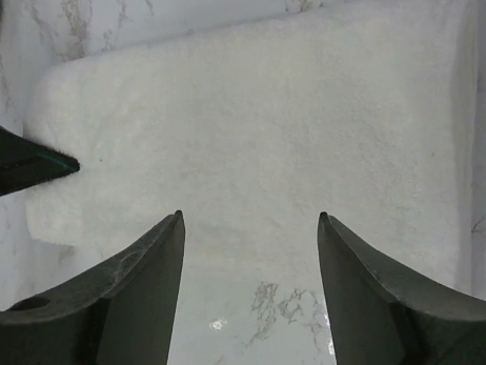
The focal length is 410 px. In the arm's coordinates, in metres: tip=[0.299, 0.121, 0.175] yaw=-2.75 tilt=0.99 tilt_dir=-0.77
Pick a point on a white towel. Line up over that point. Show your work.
White towel: pixel (258, 126)
Where the gripper would land: (365, 198)
Gap right in the picture ≈ -0.079 m
Gap up in the picture ≈ 0.052 m
Picture right, in the arm's axes = (cos(yaw), sin(yaw)) = (cos(-2.75), sin(-2.75)) = (-0.924, -0.382)
Picture up, in the arm's axes = (-sin(yaw), cos(yaw)) = (0.382, -0.924)
Move = gap right * picture right + gap up * picture up = -0.079 * (-0.924, -0.382) + 0.052 * (0.382, -0.924) = (0.093, -0.018) m
Goal = tip + move = (0.299, 0.121) + (0.093, -0.018) = (0.392, 0.103) m
Distance to move = sqrt(0.093^2 + (-0.018)^2) = 0.095 m
Lined up to begin with (within 0.02 m)? 0.095 >= 0.02, so no
